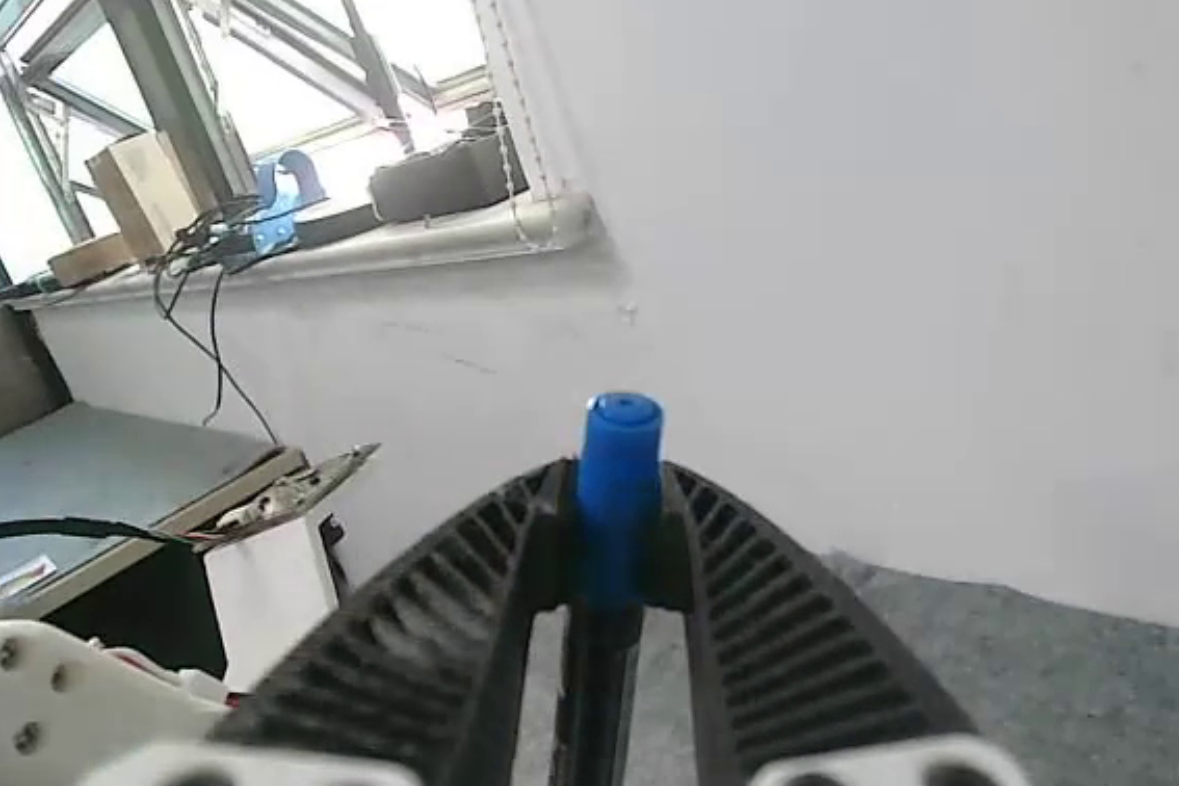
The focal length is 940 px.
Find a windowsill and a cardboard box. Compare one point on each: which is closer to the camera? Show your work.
Windowsill: at (416, 238), depth: about 87.5 cm
Cardboard box: at (144, 190), depth: about 141.8 cm
Depths: 87.5 < 141.8
Closer: windowsill
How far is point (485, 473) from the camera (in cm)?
101.1
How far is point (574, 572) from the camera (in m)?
0.12
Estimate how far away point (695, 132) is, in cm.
62.6
